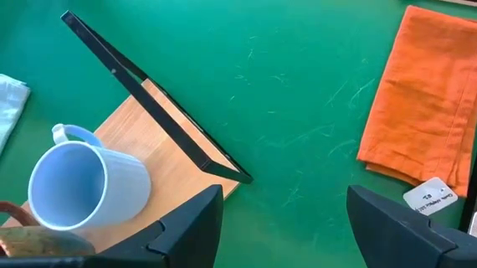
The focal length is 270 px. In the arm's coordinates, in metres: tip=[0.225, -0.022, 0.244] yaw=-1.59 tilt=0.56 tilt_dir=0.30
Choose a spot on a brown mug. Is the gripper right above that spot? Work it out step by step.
Brown mug: at (30, 239)
Where the gripper would land: (313, 198)
Error right in the picture ≈ -0.268 m
Error up in the picture ≈ -0.042 m
Picture right, in the arm's axes = (cos(yaw), sin(yaw)) = (cos(-1.59), sin(-1.59)) = (-0.019, -1.000)
Picture up, in the arm's axes = (-sin(yaw), cos(yaw)) = (1.000, -0.019)
Move = error right × picture right + error up × picture up = -0.268 × (-0.019, -1.000) + (-0.042) × (1.000, -0.019) = (-0.037, 0.269) m
New position = tip + move = (0.225, -0.022) + (-0.037, 0.269) = (0.188, 0.247) m
Distance to move = √((-0.037)² + 0.269²) = 0.272 m
Lined up (within 0.02 m)? 0.272 ≥ 0.02, so no
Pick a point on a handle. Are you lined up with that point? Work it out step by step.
Handle: at (62, 129)
Where the gripper would land: (313, 198)
Error right in the picture ≈ -0.267 m
Error up in the picture ≈ 0.073 m
Picture right, in the arm's axes = (cos(yaw), sin(yaw)) = (cos(-1.59), sin(-1.59)) = (-0.019, -1.000)
Picture up, in the arm's axes = (-sin(yaw), cos(yaw)) = (1.000, -0.019)
Move = error right × picture right + error up × picture up = -0.267 × (-0.019, -1.000) + 0.073 × (1.000, -0.019) = (0.078, 0.266) m
New position = tip + move = (0.225, -0.022) + (0.078, 0.266) = (0.303, 0.244) m
Distance to move = √(0.078² + 0.266²) = 0.277 m
Lined up (within 0.02 m)? 0.277 ≥ 0.02, so no
